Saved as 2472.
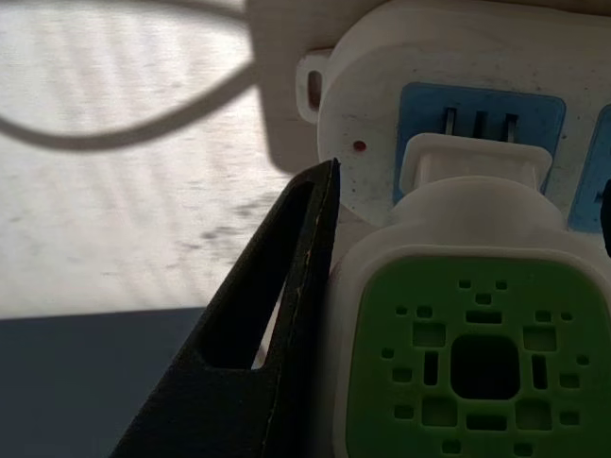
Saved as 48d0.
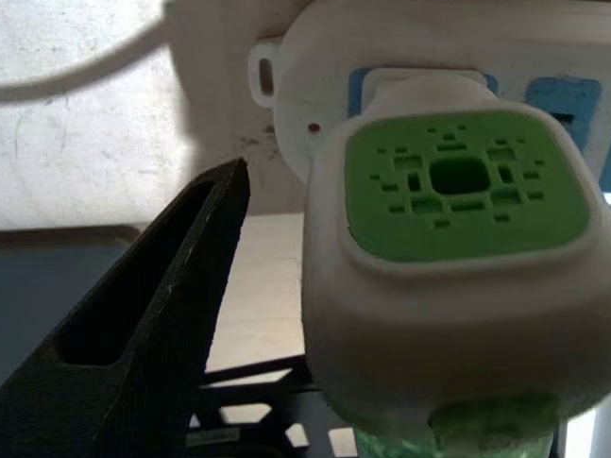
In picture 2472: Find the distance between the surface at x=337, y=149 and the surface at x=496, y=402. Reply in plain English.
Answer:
Going straight from the surface at x=337, y=149 to the surface at x=496, y=402 covers 8.3 cm.
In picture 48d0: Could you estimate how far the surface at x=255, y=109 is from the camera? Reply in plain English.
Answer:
The surface at x=255, y=109 lies at roughly 20.0 cm from the camera.
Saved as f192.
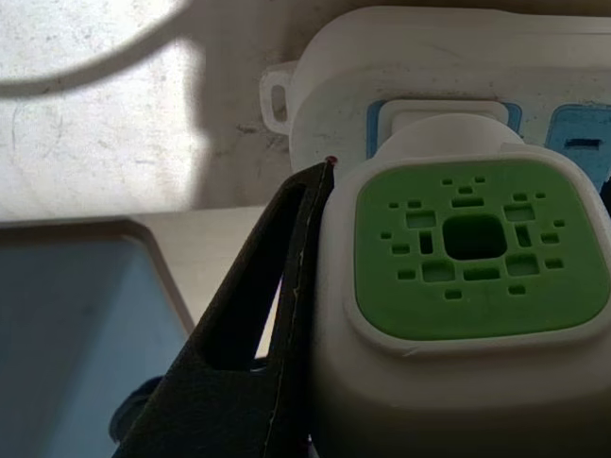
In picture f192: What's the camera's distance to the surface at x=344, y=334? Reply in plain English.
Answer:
The surface at x=344, y=334 sits 8.0 cm from the camera.
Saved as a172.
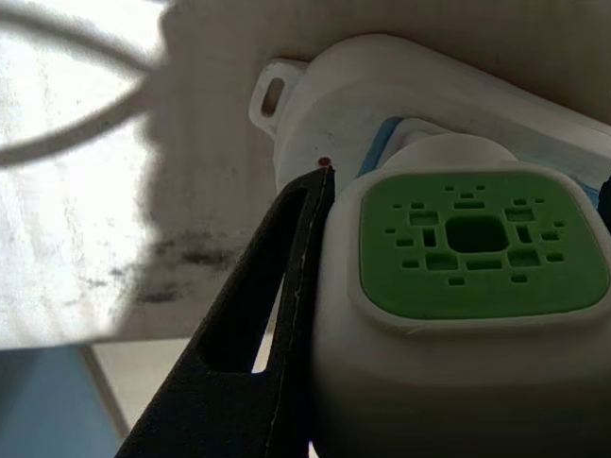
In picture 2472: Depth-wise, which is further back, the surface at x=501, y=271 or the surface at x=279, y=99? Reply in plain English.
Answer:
Comparing how far the surface at x=501, y=271 and the surface at x=279, y=99 are from the camera, the farther is the surface at x=279, y=99.
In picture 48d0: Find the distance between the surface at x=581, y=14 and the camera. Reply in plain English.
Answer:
The distance from the camera to the surface at x=581, y=14 is 14.9 cm.
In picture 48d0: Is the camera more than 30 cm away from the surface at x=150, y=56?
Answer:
No
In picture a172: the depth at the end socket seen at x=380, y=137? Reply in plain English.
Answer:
The end socket seen at x=380, y=137 has a depth from the camera of 13.6 cm.
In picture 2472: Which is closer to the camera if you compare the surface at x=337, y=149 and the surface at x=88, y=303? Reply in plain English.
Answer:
Depth-wise, of the surface at x=337, y=149 and the surface at x=88, y=303, the nearer is the surface at x=337, y=149.
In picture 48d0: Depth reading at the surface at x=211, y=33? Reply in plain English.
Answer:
By my estimate, the surface at x=211, y=33 is 18.2 cm from the camera.
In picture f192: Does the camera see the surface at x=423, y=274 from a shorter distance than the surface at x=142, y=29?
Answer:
Yes
